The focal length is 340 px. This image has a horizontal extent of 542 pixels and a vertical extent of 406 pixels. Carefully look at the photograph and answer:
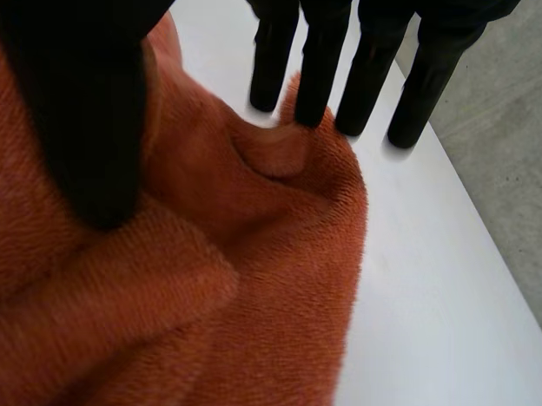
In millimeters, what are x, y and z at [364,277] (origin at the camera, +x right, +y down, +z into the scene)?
(62, 49, 227)

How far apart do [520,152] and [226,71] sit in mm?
463

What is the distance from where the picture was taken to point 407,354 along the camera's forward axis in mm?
220

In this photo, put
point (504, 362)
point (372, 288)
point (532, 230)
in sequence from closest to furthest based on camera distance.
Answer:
point (372, 288)
point (504, 362)
point (532, 230)

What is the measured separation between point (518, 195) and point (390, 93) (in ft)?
0.768

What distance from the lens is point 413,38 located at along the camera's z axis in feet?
1.981

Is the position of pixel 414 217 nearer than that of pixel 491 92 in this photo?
Yes

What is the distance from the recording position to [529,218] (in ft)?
1.560

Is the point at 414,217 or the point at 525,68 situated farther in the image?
the point at 525,68

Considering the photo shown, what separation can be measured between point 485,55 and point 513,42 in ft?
0.123

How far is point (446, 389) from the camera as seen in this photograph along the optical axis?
232mm

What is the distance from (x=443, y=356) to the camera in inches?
9.78

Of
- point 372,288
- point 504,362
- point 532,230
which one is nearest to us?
point 372,288

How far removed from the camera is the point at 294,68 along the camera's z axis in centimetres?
30.4

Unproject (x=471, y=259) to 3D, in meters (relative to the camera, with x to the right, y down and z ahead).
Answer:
(0.229, 0.065, 0.391)

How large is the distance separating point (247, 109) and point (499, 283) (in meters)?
0.393

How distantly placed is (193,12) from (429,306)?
0.284 metres

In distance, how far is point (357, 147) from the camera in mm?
315

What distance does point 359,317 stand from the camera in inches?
8.06

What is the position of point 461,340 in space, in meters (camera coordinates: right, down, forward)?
(0.157, 0.113, 0.281)

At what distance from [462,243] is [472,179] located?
181 millimetres

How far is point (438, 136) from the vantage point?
0.569 meters

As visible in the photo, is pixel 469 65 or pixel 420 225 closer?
pixel 420 225
